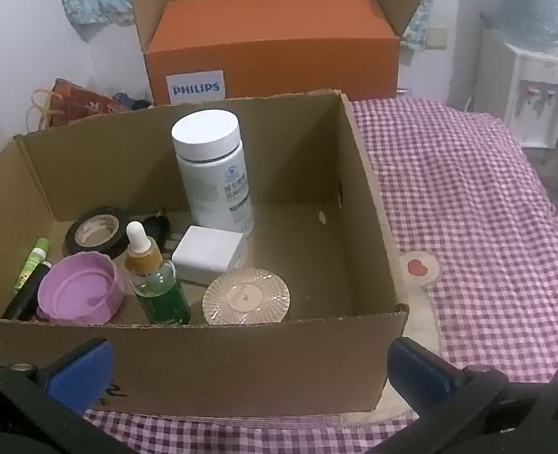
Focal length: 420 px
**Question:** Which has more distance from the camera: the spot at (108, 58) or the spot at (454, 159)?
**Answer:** the spot at (108, 58)

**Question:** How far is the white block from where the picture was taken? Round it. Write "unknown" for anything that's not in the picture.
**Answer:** 33 centimeters

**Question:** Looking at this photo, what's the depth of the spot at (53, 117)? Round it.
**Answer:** 99 centimeters

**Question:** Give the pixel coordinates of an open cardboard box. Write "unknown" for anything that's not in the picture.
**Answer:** (233, 376)

